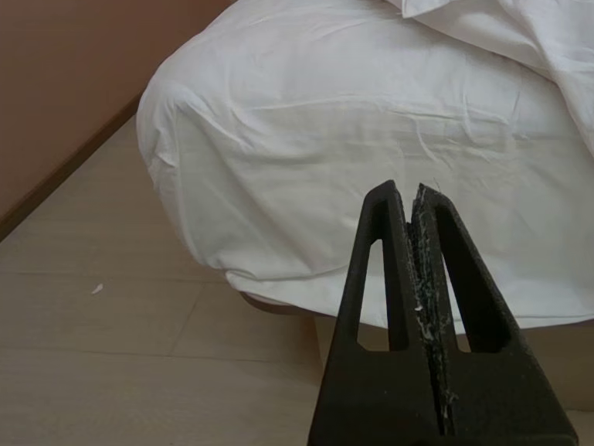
Tell me the distance between the bed at [356, 175] and the point at [197, 309]. Use meters. Reply in plain English.
Answer: Measured in 3D, the distance from the bed at [356, 175] to the point at [197, 309] is 0.635m.
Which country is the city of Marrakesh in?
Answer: Marrakesh is in Morocco.
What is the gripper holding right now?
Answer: Nothing
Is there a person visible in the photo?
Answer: No, nobody can be seen in the photo.
What's the z-distance of the point at [42, 18] from the camera? Use meters. Reply in plain English.
Answer: The point at [42, 18] has a depth from the camera of 1.469m.
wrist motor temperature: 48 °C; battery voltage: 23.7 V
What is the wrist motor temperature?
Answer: 48 °C
Please verify whether the lens is less than 0.7m from the point at [364, 39]. True or false?
Answer: true
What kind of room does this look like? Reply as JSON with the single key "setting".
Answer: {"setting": "bedroom"}
What is the distance between the camera and the bed at [356, 175]? Use meters. Reply in plain English.
Answer: The bed at [356, 175] has a depth from the camera of 0.510m.
